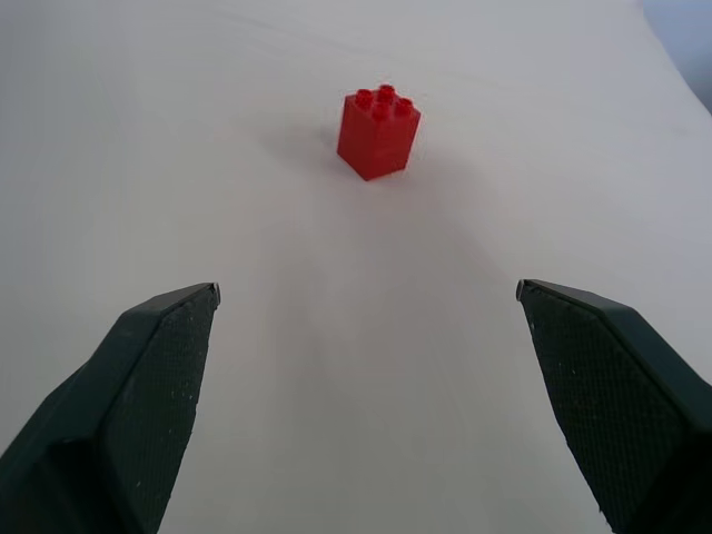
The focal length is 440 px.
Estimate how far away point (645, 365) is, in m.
0.063
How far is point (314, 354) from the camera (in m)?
0.158
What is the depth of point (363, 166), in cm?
25.0
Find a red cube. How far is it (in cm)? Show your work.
Location: (378, 131)
Edge pixels: (369, 180), (386, 84)
Span in the image = sqrt((386 - 369)**2 + (180 - 84)**2) = 97 px
Real span ~ 5.2 cm
Distance from the camera = focal length * real span / span in the image = 440 * 5.2 / 97 = 23.6 cm
